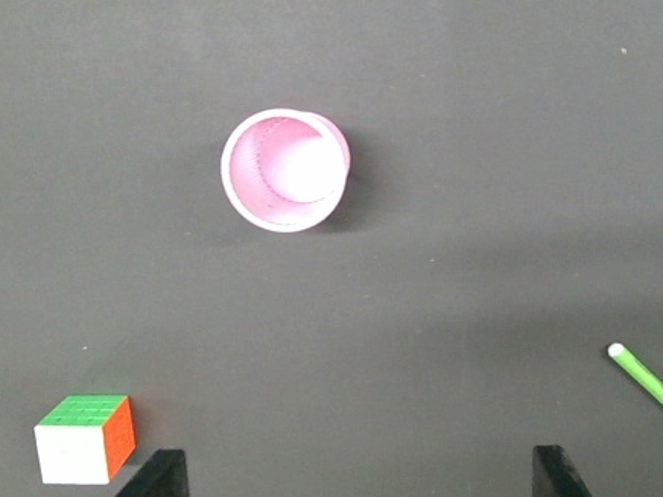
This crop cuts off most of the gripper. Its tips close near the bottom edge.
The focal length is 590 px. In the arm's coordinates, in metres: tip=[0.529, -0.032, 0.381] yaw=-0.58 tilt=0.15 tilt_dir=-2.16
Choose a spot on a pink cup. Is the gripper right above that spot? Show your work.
Pink cup: at (285, 170)
Going straight down, the gripper lands at: (389, 232)
Gap right in the picture: about -0.091 m
Gap up in the picture: about 0.060 m
Picture right, in the arm's axes = (cos(yaw), sin(yaw)) = (cos(-0.58), sin(-0.58)) = (0.836, -0.548)
Picture up, in the arm's axes = (-sin(yaw), cos(yaw)) = (0.548, 0.836)
Move = gap right * picture right + gap up * picture up = -0.091 * (0.836, -0.548) + 0.060 * (0.548, 0.836) = (-0.043, 0.100) m
Target = tip + move = (0.529, -0.032) + (-0.043, 0.100) = (0.486, 0.068) m
Length of the move = sqrt((-0.043)^2 + 0.100^2) = 0.109 m
Lined up (within 0.02 m)? 0.109 >= 0.02, so no
